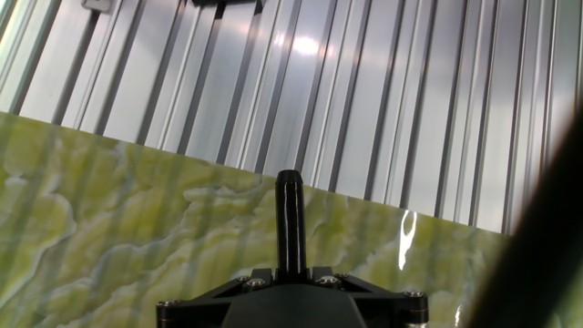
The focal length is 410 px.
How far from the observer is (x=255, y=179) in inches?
16.60

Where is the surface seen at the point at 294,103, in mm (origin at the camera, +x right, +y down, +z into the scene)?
(0, -72, 446)

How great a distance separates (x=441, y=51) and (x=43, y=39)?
1.420ft

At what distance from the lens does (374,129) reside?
0.456 metres

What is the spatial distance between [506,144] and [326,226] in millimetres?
236

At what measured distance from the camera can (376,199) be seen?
0.441m

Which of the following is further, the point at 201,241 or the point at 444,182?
the point at 444,182

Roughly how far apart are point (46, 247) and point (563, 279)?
535mm

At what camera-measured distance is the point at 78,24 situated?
424mm

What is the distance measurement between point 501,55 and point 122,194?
45.9cm

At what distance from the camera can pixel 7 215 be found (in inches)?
14.87

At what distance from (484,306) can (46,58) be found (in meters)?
0.516

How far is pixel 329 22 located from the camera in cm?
47.1

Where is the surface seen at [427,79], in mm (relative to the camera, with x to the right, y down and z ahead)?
(154, -104, 478)

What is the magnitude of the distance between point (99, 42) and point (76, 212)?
17.5 cm

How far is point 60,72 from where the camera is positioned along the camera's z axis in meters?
0.412

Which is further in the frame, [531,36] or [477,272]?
[531,36]

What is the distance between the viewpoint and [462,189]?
18.06 inches

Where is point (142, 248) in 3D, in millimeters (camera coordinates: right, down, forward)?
(-145, 74, 392)

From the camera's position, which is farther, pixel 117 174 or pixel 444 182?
pixel 444 182

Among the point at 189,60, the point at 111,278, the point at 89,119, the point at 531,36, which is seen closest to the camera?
the point at 111,278

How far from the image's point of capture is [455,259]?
17.35 inches

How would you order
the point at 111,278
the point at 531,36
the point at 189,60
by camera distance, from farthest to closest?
1. the point at 531,36
2. the point at 189,60
3. the point at 111,278
